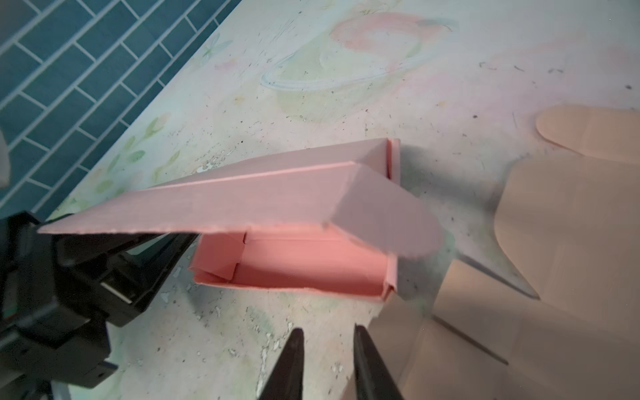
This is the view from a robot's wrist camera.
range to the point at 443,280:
15 centimeters
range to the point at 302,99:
30 centimeters
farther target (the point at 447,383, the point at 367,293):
the point at 367,293
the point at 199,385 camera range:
18 centimeters
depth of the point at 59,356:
11 centimeters
